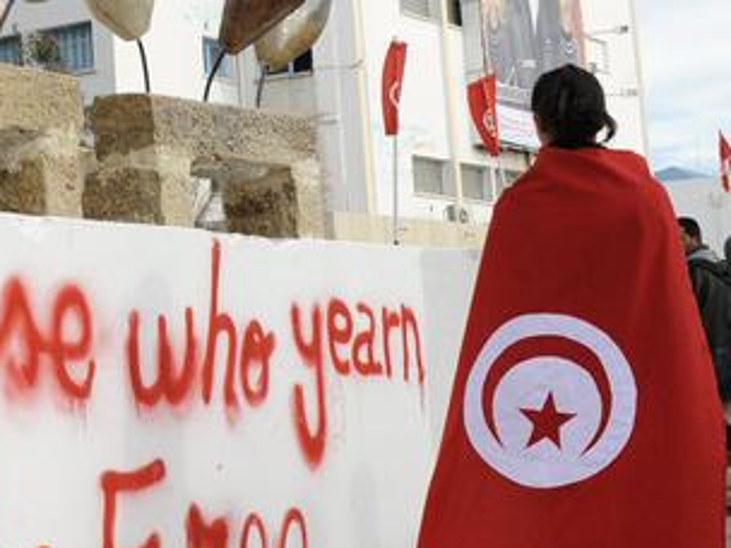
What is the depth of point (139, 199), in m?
5.559
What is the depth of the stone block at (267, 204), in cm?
621.5
